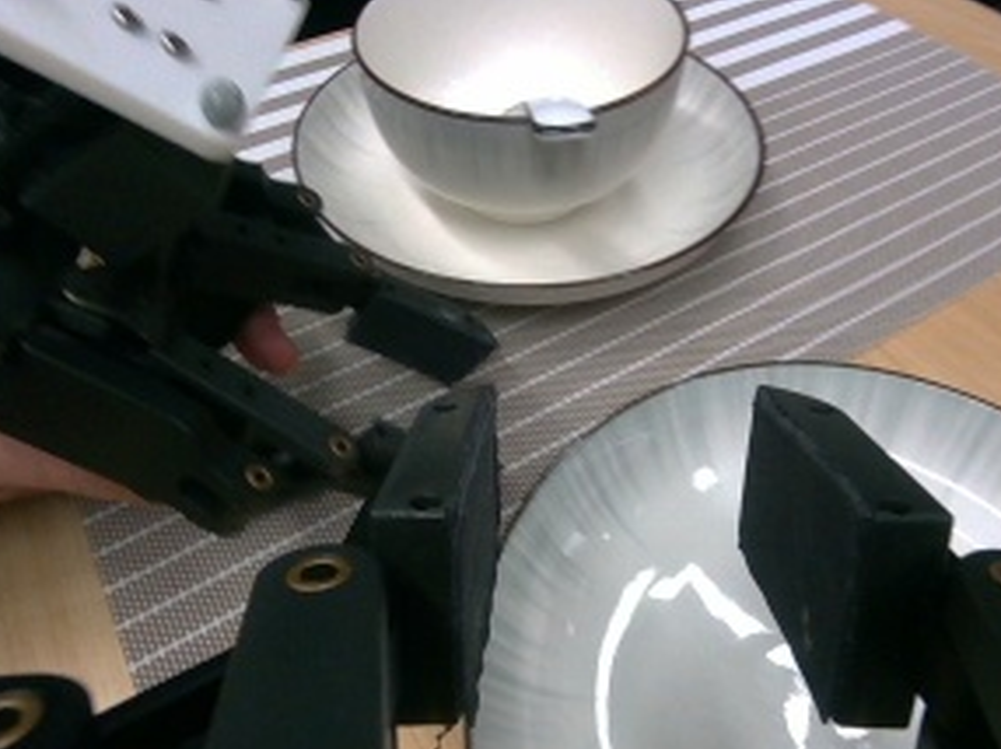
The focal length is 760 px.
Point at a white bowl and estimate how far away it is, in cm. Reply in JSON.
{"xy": [519, 71], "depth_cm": 30.9}
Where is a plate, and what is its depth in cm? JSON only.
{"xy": [649, 736], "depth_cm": 17.9}
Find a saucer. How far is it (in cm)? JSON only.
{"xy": [593, 253], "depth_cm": 28.6}
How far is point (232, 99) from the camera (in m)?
0.118
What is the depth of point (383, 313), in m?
0.217
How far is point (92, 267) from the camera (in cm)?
15.0
